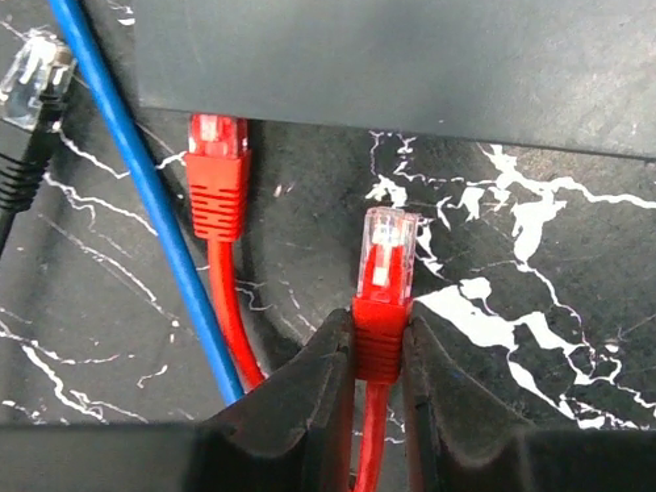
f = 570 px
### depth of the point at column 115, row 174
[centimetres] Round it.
The point at column 115, row 174 sits about 16 centimetres away.

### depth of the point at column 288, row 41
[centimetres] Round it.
The point at column 288, row 41 sits about 11 centimetres away.

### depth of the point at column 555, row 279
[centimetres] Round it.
The point at column 555, row 279 sits about 15 centimetres away.

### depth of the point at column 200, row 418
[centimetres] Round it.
The point at column 200, row 418 sits about 19 centimetres away.

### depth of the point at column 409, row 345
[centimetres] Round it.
The point at column 409, row 345 sits about 12 centimetres away.

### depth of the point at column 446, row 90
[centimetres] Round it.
The point at column 446, row 90 sits about 11 centimetres away.

